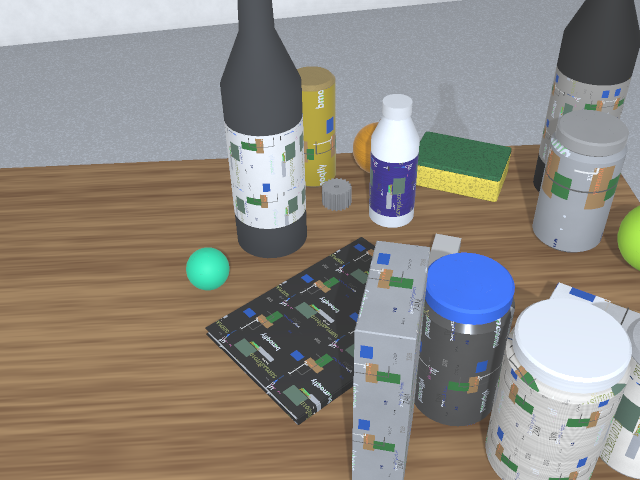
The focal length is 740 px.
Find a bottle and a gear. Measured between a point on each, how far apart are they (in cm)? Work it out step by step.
Bottle: at (394, 164), depth: about 76.1 cm
Gear: at (336, 194), depth: about 82.6 cm
Difference across the image: about 6.4 cm
Depth difference = 82.6 - 76.1 = 6.5 cm
Total distance = sqrt(difference across the image^2 + depth difference^2) = sqrt(6.4^2 + 6.5^2) = 9.1 cm
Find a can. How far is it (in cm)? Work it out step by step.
Location: (318, 124)
Edge pixels: (315, 66), (323, 182)
Apparent span = sqrt((323 - 315)^2 + (182 - 66)^2) = 116 px
True span: about 13.4 cm
Depth = focal length * true span / apparent span = 740 * 13.4 / 116 = 85.5 cm
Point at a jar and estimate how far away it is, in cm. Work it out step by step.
Location: (580, 180)
Edge pixels: (566, 251), (596, 111)
Apparent span = sqrt((596 - 566)^2 + (251 - 111)^2) = 143 px
True span: about 14.5 cm
Depth = focal length * true span / apparent span = 740 * 14.5 / 143 = 75.0 cm
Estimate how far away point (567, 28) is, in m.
0.75
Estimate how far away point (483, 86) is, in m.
2.89
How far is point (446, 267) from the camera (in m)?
0.56
